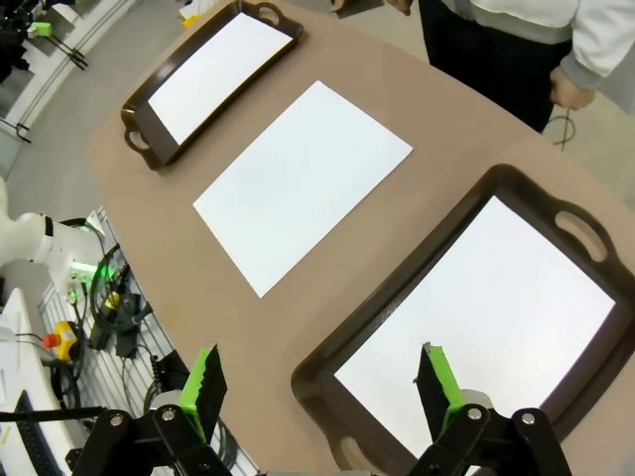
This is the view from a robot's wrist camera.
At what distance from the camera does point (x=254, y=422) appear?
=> 44.1 cm.
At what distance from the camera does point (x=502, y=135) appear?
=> 43.2 cm.
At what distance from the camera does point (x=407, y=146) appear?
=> 47.3 cm.
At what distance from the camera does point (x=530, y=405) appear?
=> 33.4 cm.
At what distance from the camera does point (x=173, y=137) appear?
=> 63.3 cm.
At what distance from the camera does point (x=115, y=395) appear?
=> 70.3 cm.
